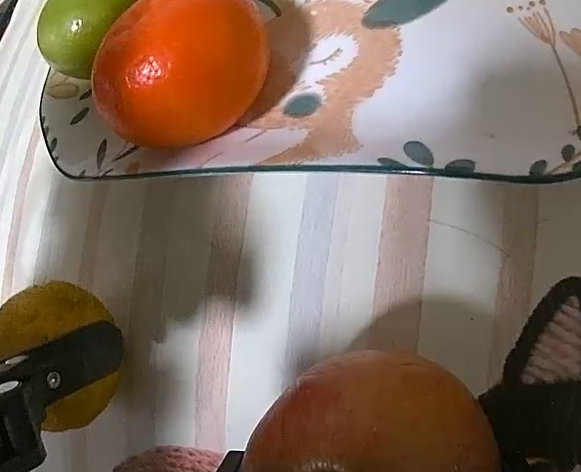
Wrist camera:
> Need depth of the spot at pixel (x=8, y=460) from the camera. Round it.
approximately 8 cm
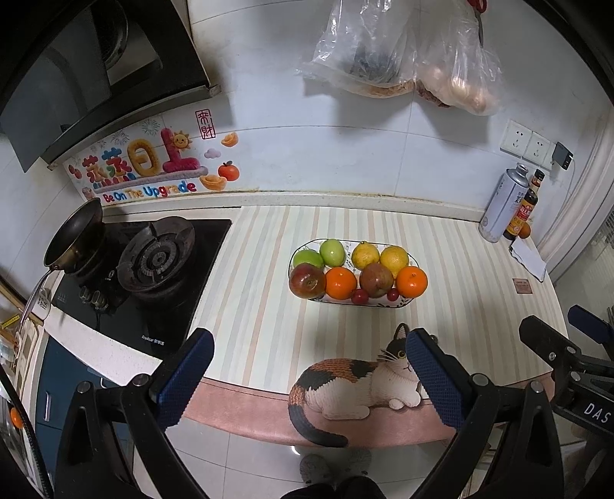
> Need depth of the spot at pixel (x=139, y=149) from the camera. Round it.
approximately 51 cm
